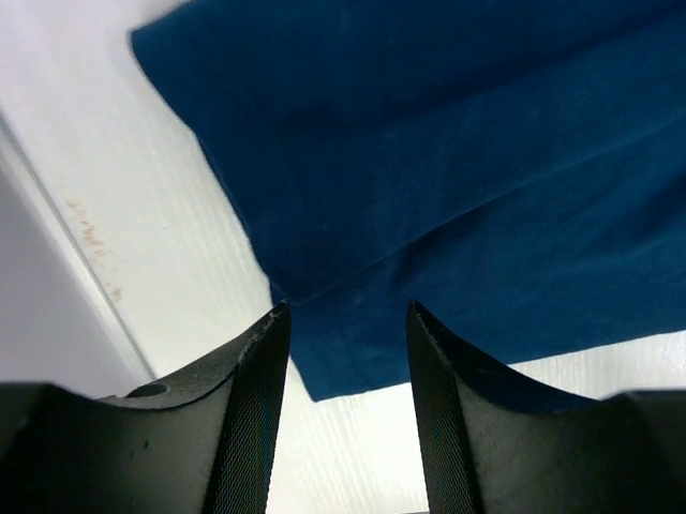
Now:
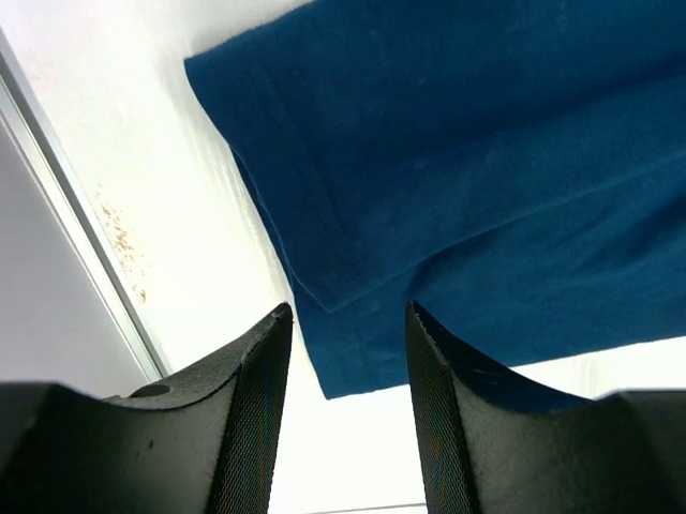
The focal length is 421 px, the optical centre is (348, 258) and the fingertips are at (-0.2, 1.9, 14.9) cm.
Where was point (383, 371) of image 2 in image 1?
[371, 369]
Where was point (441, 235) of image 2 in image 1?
[422, 214]
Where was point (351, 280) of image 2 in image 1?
[321, 268]
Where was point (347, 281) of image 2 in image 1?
[316, 270]
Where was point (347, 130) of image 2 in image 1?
[310, 99]
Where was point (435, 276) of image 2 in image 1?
[421, 263]
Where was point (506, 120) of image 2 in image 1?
[487, 78]
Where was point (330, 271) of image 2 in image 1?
[296, 259]
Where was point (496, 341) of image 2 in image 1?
[495, 335]
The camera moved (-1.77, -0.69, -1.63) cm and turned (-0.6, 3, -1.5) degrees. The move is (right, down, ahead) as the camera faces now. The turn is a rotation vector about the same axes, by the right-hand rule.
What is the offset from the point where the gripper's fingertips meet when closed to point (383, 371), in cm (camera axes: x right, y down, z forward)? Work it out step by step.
Same point in image 1: (371, 369)
Lens distortion: small
Without the rotation = (371, 369) rotated by (0.6, -3, 1.5) degrees = (346, 364)
Shift in x = 346 - 383 = -37 px
Pixels from centre = 346 - 348 = -2 px
Depth = (focal length * move right - pixels from centre * move ahead) / shift = (421 * (-1.77) - (-2) * (-1.63)) / (-37) = (-745.17 - 3.26) / (-37) = -748.43 / (-37) = 20.2 cm
Right of the camera = (x - centre x) * depth / focal length = (383 - 348) * 20.2 / 421 = 1.7 cm
Down from the camera = (y - centre y) * depth / focal length = (371 - 258) * 20.2 / 421 = 5.4 cm
From the fingertips = (right, down, depth) - fingertips = (1.7, 5.4, 20.2) - (-0.2, 1.9, 14.9) = (1.9, 3.5, 5.3) cm
Would closing now pinch that exact spot? no
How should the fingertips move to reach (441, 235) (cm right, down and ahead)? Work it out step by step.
Same point in image 1: (422, 214)
Lens distortion: small
Without the rotation = (422, 214) rotated by (0.6, -3, 1.5) degrees = (401, 212)
Shift in x = 401 - 441 = -40 px
Pixels from centre = 401 - 348 = 53 px
Depth = (focal length * move right - pixels from centre * move ahead) / shift = (421 * (-1.77) - 53 * (-1.63)) / (-40) = (-745.17 - (-86.39)) / (-40) = -658.78 / (-40) = 16.5 cm
Right of the camera = (x - centre x) * depth / focal length = (441 - 348) * 16.5 / 421 = 3.6 cm
Down from the camera = (y - centre y) * depth / focal length = (235 - 258) * 16.5 / 421 = -0.9 cm
From the fingertips = (right, down, depth) - fingertips = (3.6, -0.9, 16.5) - (-0.2, 1.9, 14.9) = (3.8, -2.8, 1.6) cm
Would closing now pinch that exact spot? no
